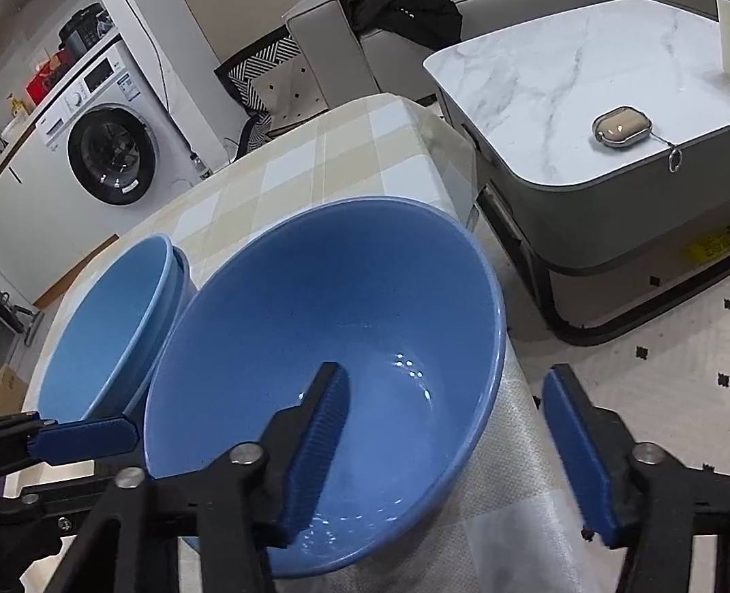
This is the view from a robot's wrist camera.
Taking depth into account, the surface at column 326, row 155 and the surface at column 347, row 497 are 0.396 m apart.
Measured from the camera, the farther of the surface at column 206, row 453 and the surface at column 500, row 77 is the surface at column 500, row 77.
The distance between the lens and the surface at column 701, row 273 is 0.599 m.
The real-world distance between the surface at column 206, row 453 and the surface at column 621, row 47 is approximately 0.844 m.
Between the surface at column 326, row 155 and the surface at column 530, row 63, the more distant from the lens is the surface at column 530, row 63.
When the surface at column 621, row 47 and the surface at column 347, row 497 are compared by camera distance, the farther is the surface at column 621, row 47.
A straight line from the surface at column 500, row 77 to the surface at column 701, row 273 would be 0.539 m long.
